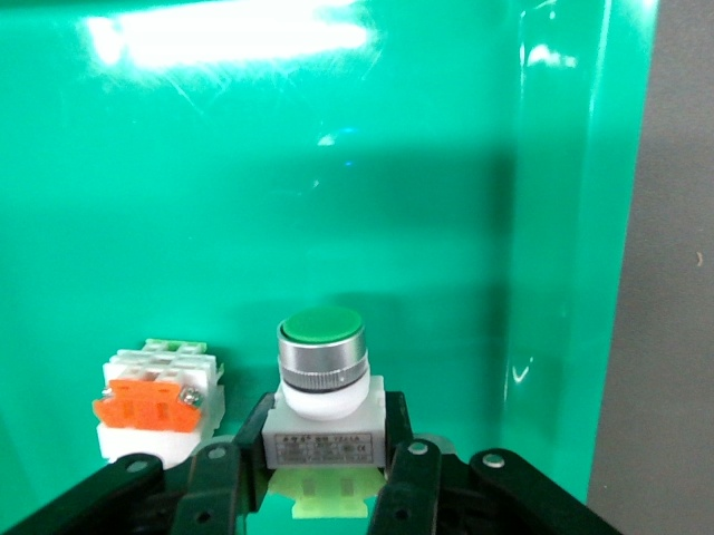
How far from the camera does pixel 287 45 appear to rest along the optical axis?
13.4 cm

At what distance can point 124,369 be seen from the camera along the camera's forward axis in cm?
15.0

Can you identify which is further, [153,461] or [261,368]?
[261,368]

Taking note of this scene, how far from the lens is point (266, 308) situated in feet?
0.545

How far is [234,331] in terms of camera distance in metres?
0.170

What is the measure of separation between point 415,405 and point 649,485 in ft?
0.392

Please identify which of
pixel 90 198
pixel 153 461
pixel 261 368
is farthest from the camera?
pixel 261 368

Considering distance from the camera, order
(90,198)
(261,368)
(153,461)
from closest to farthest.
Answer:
(153,461) < (90,198) < (261,368)

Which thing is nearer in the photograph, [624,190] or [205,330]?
[624,190]

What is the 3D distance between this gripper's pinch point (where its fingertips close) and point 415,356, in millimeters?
44

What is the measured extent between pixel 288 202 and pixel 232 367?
7.3 cm

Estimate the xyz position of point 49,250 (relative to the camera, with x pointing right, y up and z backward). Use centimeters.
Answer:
(-11.5, 0.8, -15.9)

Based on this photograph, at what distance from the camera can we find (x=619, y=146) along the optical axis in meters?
0.115

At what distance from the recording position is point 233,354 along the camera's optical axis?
0.174m

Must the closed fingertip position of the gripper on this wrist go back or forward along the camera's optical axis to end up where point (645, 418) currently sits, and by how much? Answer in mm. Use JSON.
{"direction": "forward", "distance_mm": 20}

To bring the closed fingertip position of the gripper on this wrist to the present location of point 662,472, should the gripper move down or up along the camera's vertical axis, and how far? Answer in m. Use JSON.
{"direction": "down", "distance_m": 0.029}

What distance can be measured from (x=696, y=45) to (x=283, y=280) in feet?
0.508

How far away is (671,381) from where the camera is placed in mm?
178

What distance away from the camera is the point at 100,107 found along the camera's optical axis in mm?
141

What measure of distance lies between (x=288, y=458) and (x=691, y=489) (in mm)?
192

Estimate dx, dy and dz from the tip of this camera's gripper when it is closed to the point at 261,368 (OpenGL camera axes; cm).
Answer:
(-3.0, 2.3, -1.2)

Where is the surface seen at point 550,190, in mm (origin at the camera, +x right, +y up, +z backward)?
(58, 25, -132)

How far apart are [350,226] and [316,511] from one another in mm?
94

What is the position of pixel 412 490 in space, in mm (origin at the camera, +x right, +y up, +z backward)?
(11, -47, -93)

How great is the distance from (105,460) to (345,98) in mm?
189

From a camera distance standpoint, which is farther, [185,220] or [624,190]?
[185,220]

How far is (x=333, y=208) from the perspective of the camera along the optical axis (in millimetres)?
152
